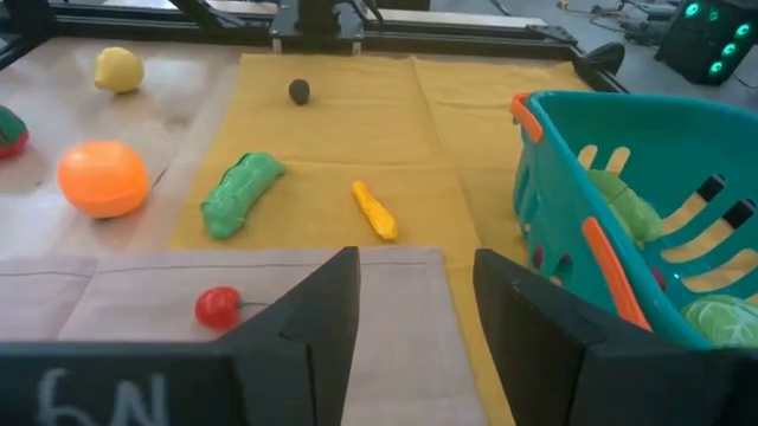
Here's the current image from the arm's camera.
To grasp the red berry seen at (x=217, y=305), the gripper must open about 2.4 centimetres.
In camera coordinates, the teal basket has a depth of 28.1 centimetres.
